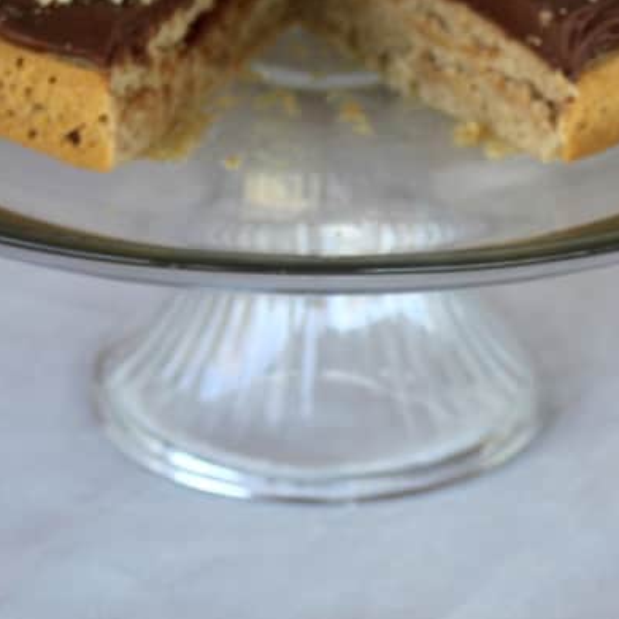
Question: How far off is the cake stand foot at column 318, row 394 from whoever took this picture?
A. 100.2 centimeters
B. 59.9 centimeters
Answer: A

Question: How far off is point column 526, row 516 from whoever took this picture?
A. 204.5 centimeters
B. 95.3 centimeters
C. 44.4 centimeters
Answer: B

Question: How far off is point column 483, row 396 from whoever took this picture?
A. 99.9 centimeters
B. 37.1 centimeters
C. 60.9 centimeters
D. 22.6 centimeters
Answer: A

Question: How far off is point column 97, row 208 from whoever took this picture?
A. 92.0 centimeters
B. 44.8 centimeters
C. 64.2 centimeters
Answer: A

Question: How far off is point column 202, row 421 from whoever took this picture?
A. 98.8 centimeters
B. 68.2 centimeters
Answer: A

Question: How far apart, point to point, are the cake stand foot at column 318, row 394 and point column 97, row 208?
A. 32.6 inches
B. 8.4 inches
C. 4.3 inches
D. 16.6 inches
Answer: C

